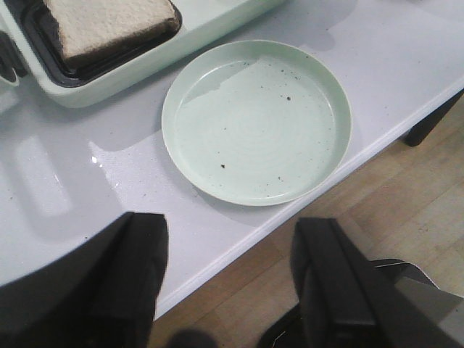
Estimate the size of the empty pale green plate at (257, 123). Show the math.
Actual size ≈ 18.4 cm
Edges: (162, 123), (351, 123)
Apparent size = 351 - 162 = 189 px
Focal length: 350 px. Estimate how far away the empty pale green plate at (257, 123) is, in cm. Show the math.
Depth = focal length * actual size / apparent size = 350 * 18.4 / 189 = 34.1 cm
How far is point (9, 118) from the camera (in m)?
0.377
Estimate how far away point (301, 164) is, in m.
0.343
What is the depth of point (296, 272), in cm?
10.6
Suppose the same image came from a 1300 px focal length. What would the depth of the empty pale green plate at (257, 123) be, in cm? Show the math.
Depth = focal length * actual size / apparent size = 1300 * 18.4 / 189 = 126.6 cm
